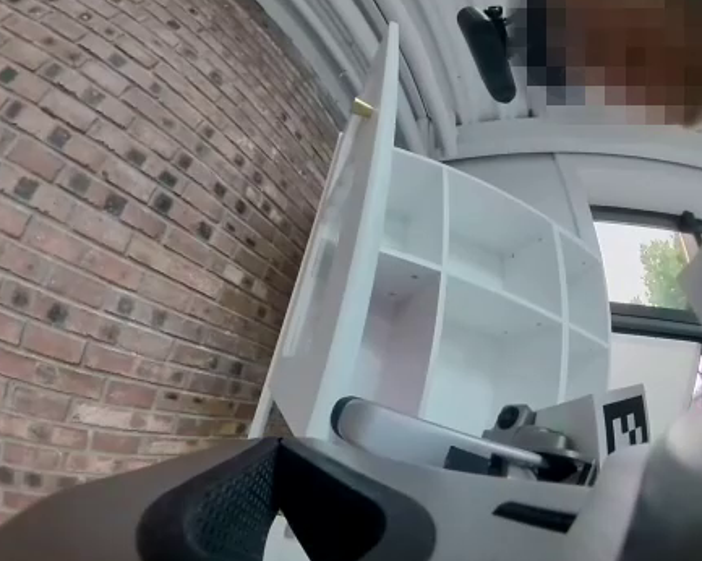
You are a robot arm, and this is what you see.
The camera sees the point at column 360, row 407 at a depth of 11.2cm.
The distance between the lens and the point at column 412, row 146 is 124.4cm.
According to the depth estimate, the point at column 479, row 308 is 64.4cm from the camera.
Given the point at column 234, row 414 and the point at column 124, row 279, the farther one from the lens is the point at column 234, row 414.
